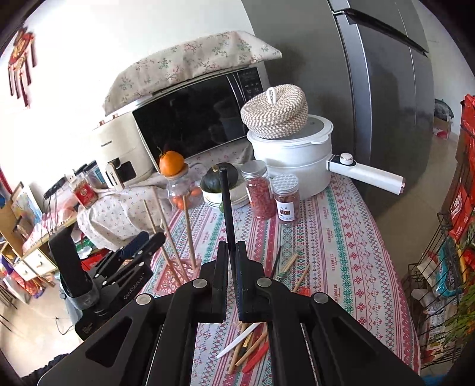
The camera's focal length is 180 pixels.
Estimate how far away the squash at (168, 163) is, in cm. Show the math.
True span ≈ 7.8 cm
Edge pixels: (159, 168), (183, 157)
Apparent span = sqrt((183 - 159)^2 + (168 - 157)^2) = 26 px
Depth = focal length * true span / apparent span = 180 * 7.8 / 26 = 54.0 cm
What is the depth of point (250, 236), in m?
0.439
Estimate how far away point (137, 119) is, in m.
0.492
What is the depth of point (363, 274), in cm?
26.4
